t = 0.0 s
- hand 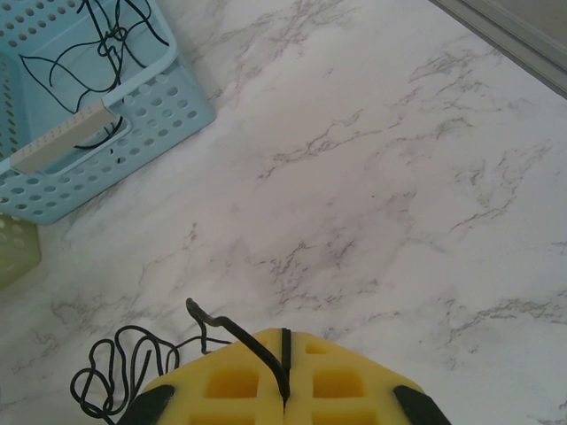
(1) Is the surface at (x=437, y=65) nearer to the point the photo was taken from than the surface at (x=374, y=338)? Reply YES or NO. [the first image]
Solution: NO
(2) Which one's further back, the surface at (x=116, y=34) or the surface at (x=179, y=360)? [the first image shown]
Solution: the surface at (x=116, y=34)
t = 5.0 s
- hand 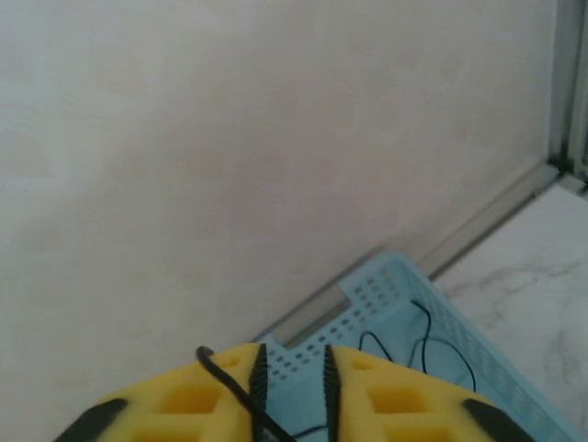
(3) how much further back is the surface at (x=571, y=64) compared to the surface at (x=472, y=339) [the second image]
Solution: about 5.2cm
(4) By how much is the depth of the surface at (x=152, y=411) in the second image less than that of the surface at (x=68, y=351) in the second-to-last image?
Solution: 21.5cm
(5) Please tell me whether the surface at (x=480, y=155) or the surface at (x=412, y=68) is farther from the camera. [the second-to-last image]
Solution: the surface at (x=412, y=68)
